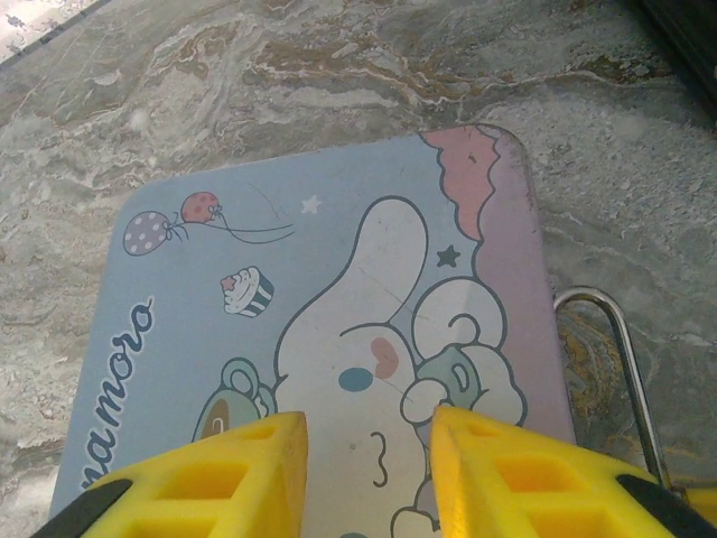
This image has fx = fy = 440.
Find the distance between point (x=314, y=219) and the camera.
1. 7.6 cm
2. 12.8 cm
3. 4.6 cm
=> 2
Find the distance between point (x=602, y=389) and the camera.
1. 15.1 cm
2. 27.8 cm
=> 1
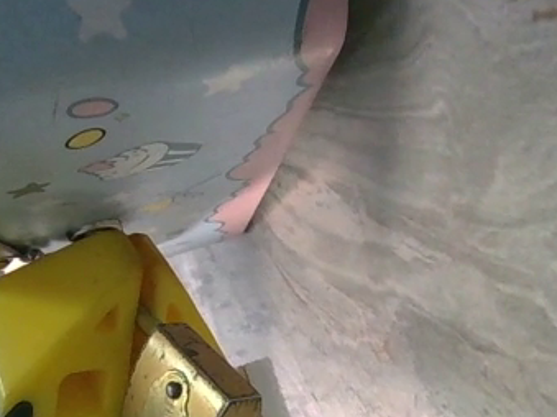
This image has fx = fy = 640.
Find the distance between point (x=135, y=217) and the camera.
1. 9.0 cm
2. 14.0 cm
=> 2
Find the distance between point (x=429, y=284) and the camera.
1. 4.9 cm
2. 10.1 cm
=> 2
